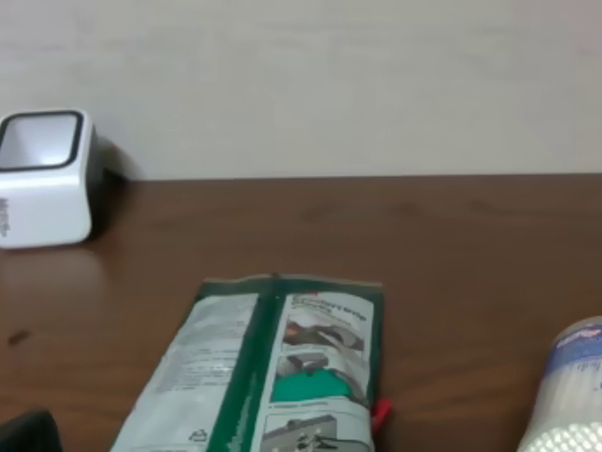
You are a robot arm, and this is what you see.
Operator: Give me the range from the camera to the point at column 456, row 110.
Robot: 58.7 cm
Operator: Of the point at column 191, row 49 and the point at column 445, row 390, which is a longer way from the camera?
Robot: The point at column 191, row 49
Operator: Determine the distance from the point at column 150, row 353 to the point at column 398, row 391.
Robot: 16.3 cm
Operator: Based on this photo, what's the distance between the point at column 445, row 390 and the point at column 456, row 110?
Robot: 34.4 cm
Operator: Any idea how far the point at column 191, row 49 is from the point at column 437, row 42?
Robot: 24.0 cm
